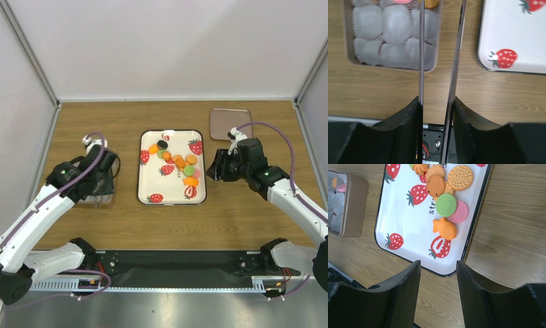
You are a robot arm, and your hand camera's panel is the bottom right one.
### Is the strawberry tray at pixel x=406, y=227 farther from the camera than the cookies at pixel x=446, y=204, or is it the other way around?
the strawberry tray

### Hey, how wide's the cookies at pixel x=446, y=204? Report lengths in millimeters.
44 mm

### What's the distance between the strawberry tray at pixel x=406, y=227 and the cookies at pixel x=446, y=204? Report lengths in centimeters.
12.7 cm

